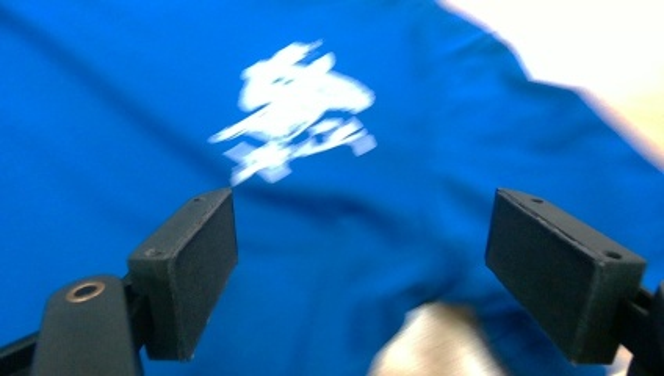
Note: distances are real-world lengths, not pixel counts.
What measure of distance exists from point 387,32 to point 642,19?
148mm

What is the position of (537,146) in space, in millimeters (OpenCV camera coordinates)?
(94, -19, 153)

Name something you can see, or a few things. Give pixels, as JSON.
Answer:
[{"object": "shirt", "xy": [118, 157]}]

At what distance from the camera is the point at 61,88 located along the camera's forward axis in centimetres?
17.5

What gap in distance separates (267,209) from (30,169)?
10.5cm

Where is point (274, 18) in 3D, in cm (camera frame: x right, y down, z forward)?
(-3.3, -10.1, 19.9)

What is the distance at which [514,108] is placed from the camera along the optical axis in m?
0.164

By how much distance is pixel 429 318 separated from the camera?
10.9cm

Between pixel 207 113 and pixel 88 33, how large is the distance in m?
0.099

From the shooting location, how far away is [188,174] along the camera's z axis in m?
0.148

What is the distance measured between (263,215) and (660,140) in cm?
17.9

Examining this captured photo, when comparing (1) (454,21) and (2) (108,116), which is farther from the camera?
(1) (454,21)

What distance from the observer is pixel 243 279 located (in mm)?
116

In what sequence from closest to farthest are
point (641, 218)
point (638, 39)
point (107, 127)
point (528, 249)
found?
point (528, 249), point (641, 218), point (107, 127), point (638, 39)

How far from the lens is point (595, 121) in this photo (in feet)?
0.515

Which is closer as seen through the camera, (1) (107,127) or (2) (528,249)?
(2) (528,249)

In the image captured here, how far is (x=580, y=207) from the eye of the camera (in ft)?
0.425

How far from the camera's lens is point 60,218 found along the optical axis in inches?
5.12
